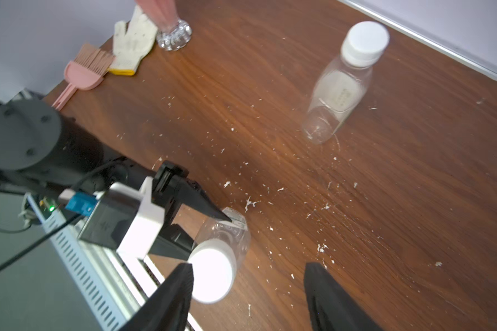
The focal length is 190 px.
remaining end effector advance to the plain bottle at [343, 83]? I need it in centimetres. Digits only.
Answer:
19.1
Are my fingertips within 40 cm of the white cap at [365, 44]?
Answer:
yes
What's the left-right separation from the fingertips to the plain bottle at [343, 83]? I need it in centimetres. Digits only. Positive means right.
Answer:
12.6
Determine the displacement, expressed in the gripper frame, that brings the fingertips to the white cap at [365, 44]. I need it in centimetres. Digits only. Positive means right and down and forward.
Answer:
(13.0, -10.9, 17.0)
